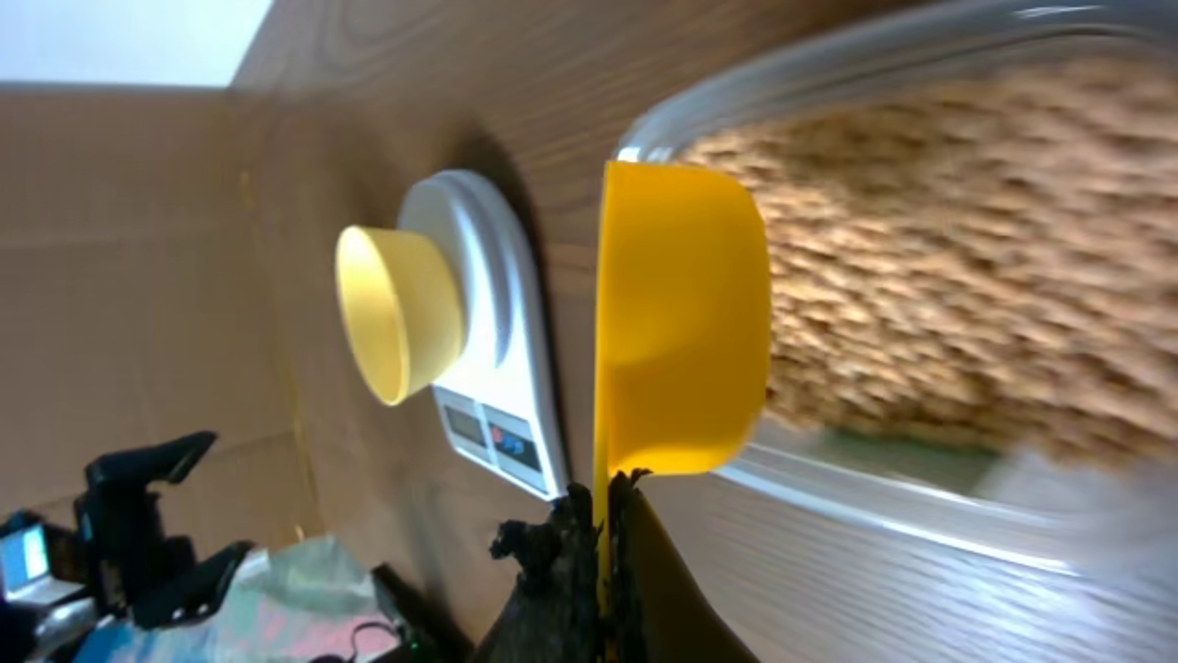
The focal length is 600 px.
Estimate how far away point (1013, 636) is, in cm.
19.9
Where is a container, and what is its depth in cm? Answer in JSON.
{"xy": [1074, 522], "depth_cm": 12.1}
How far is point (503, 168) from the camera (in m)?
0.381
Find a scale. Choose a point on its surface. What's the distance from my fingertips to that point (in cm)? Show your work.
Where the fingertips would meet: pixel (582, 547), depth: about 9.5 cm
Scale: pixel (492, 389), depth: about 40.7 cm
Ahead = object depth - fingertip depth = 40.7 - 9.5 = 31.2 cm
Right of the fingertips: about -6.2 cm
Down from the fingertips: about 0.7 cm
Distance = sqrt(ahead^2 + right^2 + down^2) = sqrt(31.2^2 + (-6.2)^2 + 0.7^2) = 31.8 cm
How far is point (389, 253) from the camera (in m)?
0.356
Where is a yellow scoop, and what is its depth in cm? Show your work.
Location: (685, 256)
Opposite edges: (679, 472), (686, 168)
Apparent size = sqrt((686 - 679)^2 + (472 - 168)^2) = 304 px
Physical size: about 5.7 cm
Depth = focal length * physical size / apparent size = 600 * 5.7 / 304 = 11.2 cm
